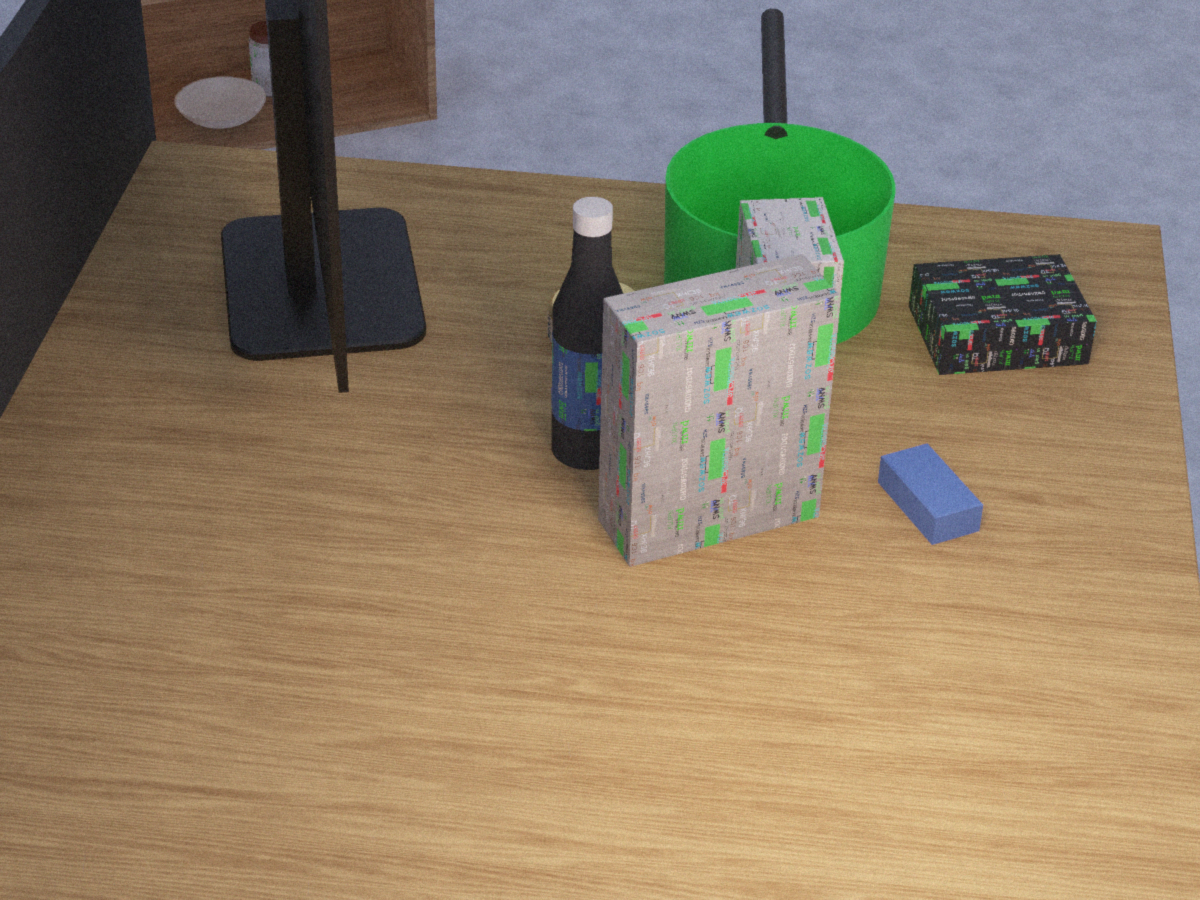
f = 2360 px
distance camera the block seen at <930, 494>
Report lengths in feet. Number only. 6.1
distance camera the bottle
Report lengths in feet. Number only. 6.0
distance camera the box seen at <1001, 314>
Report lengths in feet. Number only. 6.6
